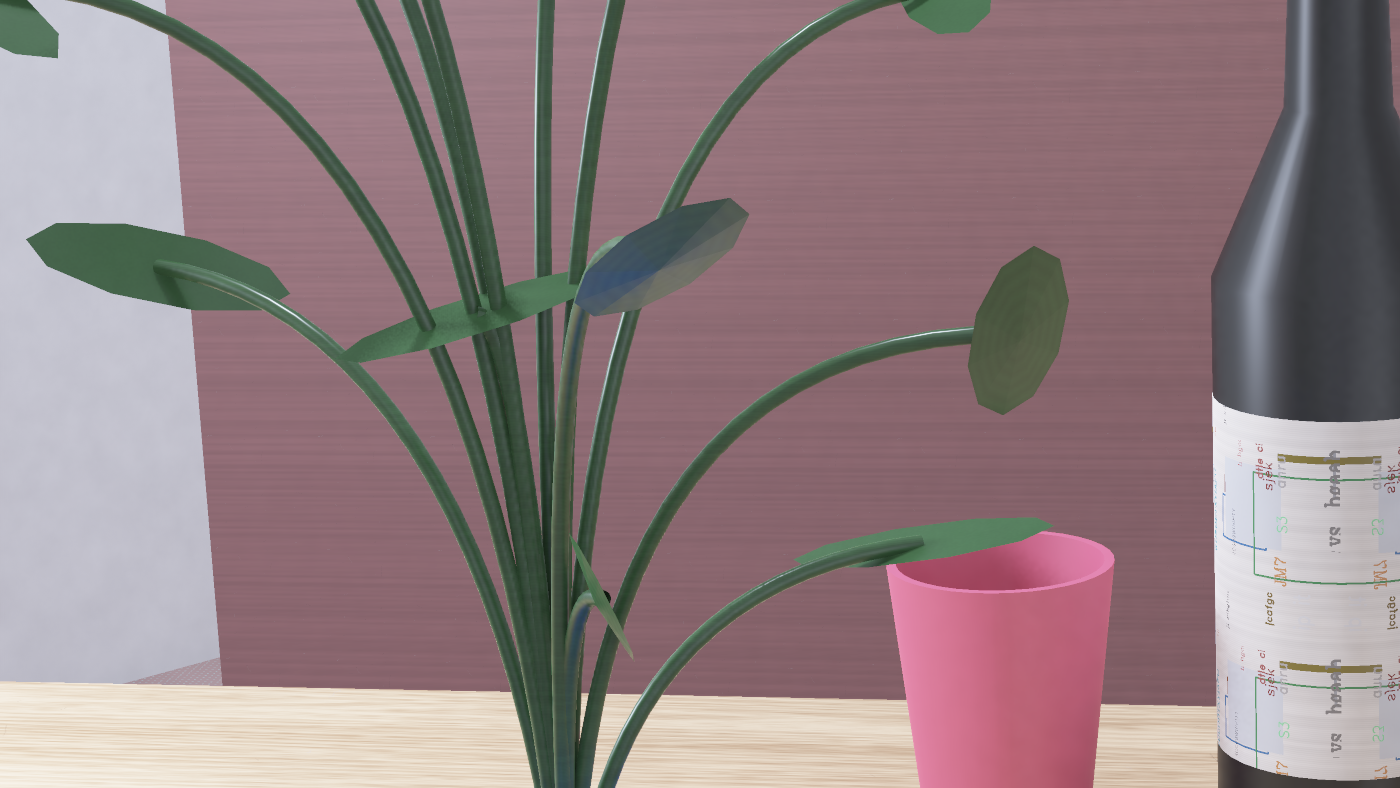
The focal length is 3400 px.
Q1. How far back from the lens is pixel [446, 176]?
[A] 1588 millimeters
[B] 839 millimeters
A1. [A]

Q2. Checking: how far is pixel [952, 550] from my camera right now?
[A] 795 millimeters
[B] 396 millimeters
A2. [A]

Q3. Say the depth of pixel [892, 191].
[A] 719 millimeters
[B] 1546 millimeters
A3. [B]

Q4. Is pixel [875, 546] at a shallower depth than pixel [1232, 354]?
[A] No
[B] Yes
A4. [B]

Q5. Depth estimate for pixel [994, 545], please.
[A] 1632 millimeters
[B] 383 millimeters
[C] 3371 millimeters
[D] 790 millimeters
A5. [D]

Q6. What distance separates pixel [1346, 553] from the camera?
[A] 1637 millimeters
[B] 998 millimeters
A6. [B]

